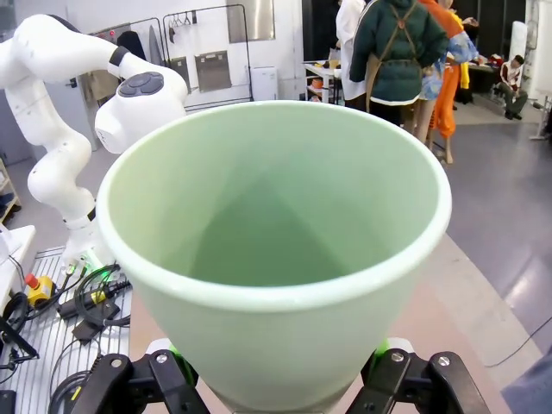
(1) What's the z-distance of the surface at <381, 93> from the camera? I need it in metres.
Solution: Approx. 1.658 metres.
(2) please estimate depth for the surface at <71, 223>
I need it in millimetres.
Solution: Approx. 742 millimetres.
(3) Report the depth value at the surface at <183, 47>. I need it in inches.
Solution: Approx. 131.3 inches.
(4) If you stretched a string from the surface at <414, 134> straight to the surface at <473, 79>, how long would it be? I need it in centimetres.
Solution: Approx. 351.0 centimetres.
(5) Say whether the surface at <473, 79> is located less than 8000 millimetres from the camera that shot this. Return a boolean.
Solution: True
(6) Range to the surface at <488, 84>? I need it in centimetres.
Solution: Approx. 423.3 centimetres.
